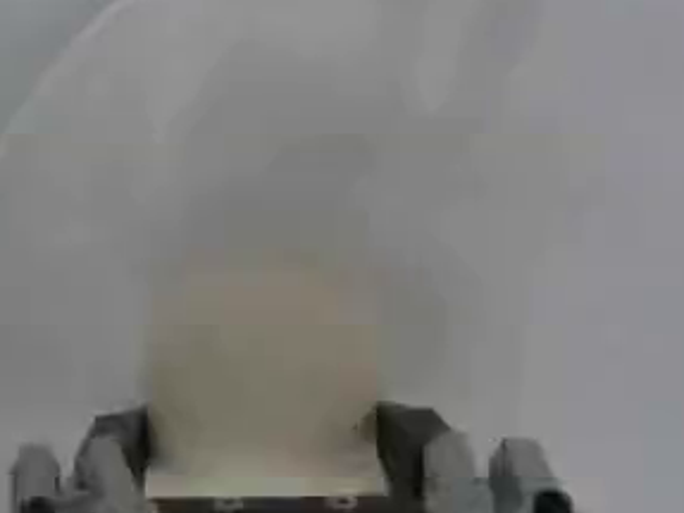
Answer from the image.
1. Along the viewing direction, how far away is the bun @ <260, 351>, in centimetres? No need to be exact.
20
2. Along the viewing direction, how far away is the spot at <237, 227>, in centimetres? No need to be exact.
23
3. Along the viewing direction, how far away is the spot at <220, 294>, in centimetres? No need to be exact.
20
4. Along the viewing direction, how far away is the spot at <334, 449>, in centimetres? No need to be exact.
20
5. Along the viewing direction, how far away is the spot at <22, 294>, in centimetres? No need to be exact.
21
6. Along the viewing direction, how far away is the spot at <465, 351>, in centimetres? No need to be exact.
25
7. camera to the spot at <75, 175> distance pls
Give it in centimetres. No need to be exact.
21
